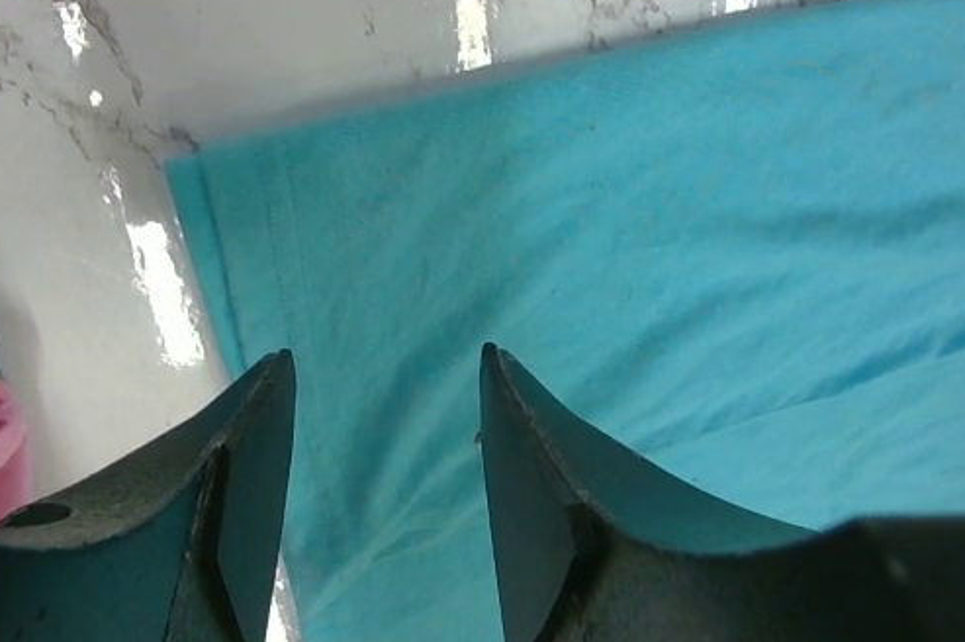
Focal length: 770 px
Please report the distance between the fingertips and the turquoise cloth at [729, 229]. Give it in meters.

about 0.13 meters

